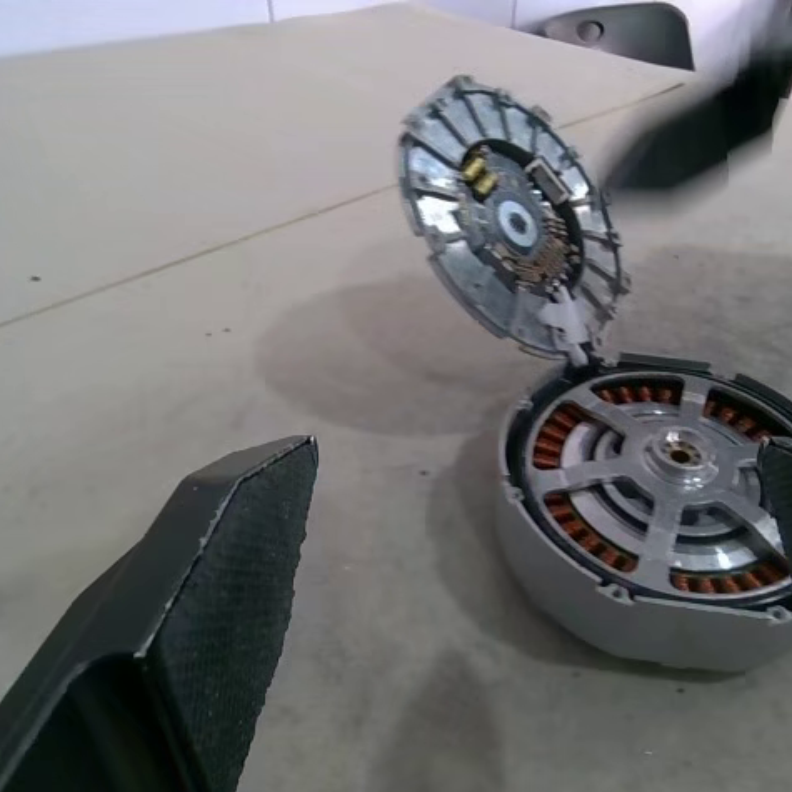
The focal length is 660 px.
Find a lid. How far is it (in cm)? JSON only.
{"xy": [502, 200], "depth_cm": 20.3}
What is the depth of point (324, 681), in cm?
15.1
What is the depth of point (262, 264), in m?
0.287
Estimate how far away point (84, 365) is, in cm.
22.7
